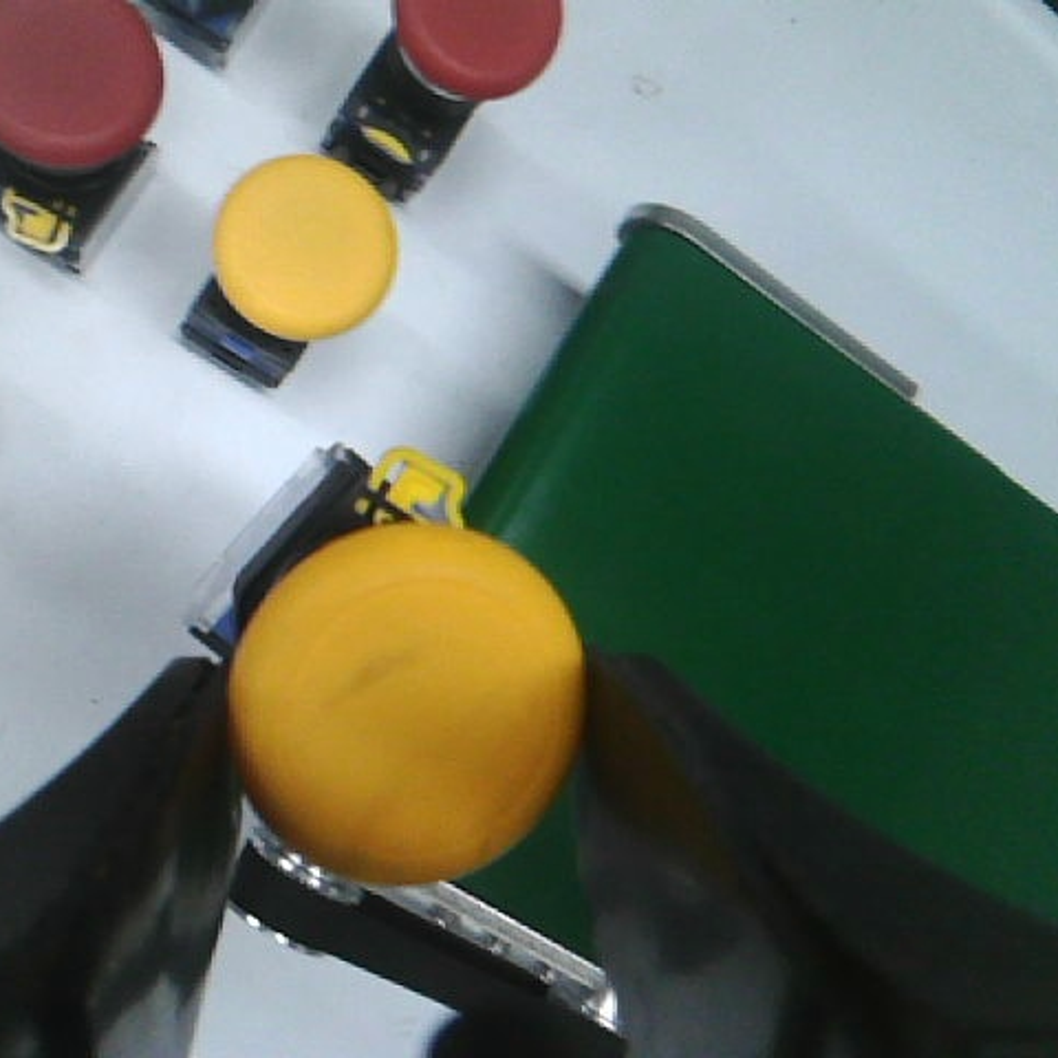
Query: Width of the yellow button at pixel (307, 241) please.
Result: About 37 mm.
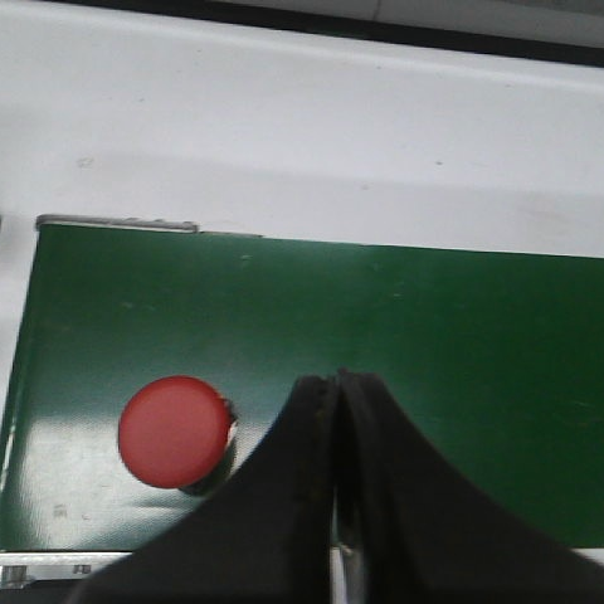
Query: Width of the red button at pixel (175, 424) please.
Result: About 38 mm.
